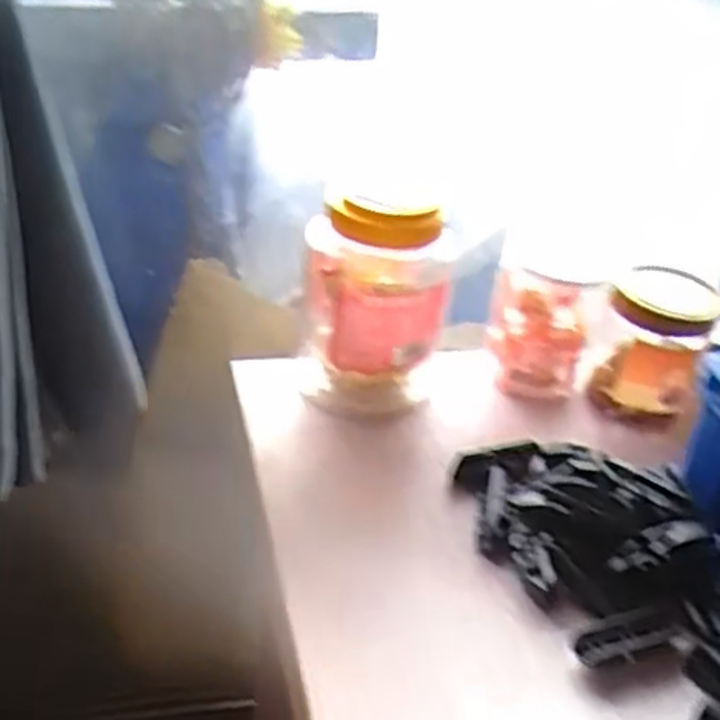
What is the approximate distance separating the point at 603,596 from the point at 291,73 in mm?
702

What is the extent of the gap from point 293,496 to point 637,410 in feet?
0.935

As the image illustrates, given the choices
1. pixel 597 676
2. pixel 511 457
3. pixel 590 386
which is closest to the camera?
pixel 597 676

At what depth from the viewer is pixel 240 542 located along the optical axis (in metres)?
1.197

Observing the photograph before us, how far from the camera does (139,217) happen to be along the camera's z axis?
0.970 meters

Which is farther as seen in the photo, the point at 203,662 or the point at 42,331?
the point at 203,662

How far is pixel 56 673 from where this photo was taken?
4.068 ft

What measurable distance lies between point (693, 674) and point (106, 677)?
971 mm

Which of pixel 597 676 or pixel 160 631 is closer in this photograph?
pixel 597 676

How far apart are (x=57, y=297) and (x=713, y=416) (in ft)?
1.696

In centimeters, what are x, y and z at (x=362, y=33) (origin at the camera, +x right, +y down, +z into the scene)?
(0.2, -33.7, 93.9)

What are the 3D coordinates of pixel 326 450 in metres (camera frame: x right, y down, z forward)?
(-0.026, 0.071, 0.687)

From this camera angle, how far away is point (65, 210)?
680 millimetres

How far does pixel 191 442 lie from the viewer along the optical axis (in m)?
1.148

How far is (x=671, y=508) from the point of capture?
0.556 m

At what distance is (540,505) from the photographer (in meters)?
0.574

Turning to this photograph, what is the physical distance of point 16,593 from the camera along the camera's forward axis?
121.7 cm

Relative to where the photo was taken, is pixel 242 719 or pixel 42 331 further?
pixel 242 719

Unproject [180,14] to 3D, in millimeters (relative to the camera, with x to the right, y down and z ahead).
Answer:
(-191, -365, 965)

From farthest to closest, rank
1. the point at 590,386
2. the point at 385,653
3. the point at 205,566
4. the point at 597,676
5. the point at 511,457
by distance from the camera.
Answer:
the point at 205,566
the point at 590,386
the point at 511,457
the point at 385,653
the point at 597,676

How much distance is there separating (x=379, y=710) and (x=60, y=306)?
16.79 inches

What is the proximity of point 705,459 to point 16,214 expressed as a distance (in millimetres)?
531

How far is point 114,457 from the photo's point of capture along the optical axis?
118.0 cm
